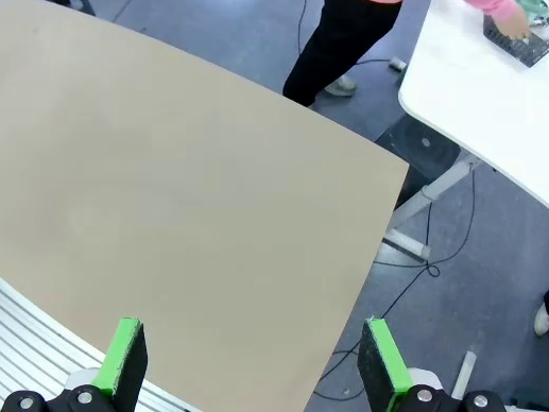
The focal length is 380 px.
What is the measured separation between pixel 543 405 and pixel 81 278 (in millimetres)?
2060

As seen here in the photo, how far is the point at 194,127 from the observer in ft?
2.375

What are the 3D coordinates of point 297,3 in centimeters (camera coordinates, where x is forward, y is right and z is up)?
(211.1, 15.2, 122.5)

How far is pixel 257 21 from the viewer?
6.579 ft

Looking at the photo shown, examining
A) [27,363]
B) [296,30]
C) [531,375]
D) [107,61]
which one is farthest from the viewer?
[296,30]

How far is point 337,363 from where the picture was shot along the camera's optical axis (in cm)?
148.5

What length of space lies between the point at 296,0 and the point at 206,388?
221.0cm

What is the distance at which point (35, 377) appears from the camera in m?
0.635

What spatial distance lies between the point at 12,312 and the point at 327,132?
0.776 meters

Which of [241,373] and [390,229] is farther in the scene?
[390,229]

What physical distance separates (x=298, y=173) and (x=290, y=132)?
9.1cm

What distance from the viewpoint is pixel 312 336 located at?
2.049ft

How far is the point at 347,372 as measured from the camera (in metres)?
1.478

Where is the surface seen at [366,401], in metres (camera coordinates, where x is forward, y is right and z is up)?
(1.446, 0.398, -0.820)

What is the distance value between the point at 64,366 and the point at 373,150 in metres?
0.780

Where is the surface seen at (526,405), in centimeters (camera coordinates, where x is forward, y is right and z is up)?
(138.6, 122.6, -93.8)

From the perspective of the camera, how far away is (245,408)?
22.30 inches

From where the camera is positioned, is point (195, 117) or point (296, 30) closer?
point (195, 117)

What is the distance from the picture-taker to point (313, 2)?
212.8 cm

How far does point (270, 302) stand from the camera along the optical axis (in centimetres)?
63.4

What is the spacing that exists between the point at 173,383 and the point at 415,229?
1427mm

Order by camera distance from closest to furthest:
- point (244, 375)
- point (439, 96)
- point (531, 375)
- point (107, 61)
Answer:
1. point (244, 375)
2. point (107, 61)
3. point (439, 96)
4. point (531, 375)
